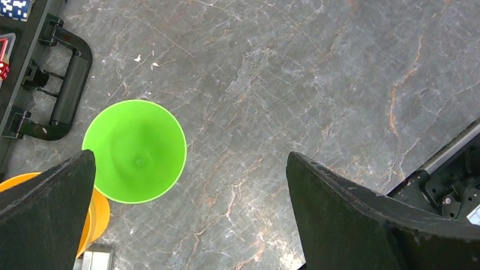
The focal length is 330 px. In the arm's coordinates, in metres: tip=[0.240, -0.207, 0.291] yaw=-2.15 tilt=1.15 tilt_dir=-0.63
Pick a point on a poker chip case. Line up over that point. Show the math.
Poker chip case: pixel (41, 32)
Going straight down, the gripper lands at: (168, 191)
Error right in the image ~ -0.158 m
Error up in the image ~ 0.183 m
Image right, in the arm's axes = (cos(yaw), sin(yaw)) = (cos(-2.15), sin(-2.15)) = (-0.547, -0.837)
Image up, in the arm's axes = (-sin(yaw), cos(yaw)) = (0.837, -0.547)
Move = error right * image right + error up * image up = -0.158 * (-0.547, -0.837) + 0.183 * (0.837, -0.547) = (0.240, 0.032) m
New position = tip + move = (0.240, -0.207) + (0.240, 0.032) = (0.480, -0.175) m
Distance to move = sqrt(0.240**2 + 0.032**2) = 0.242 m
Lined up before moving (within 0.02 m)? 0.242 >= 0.02, so no
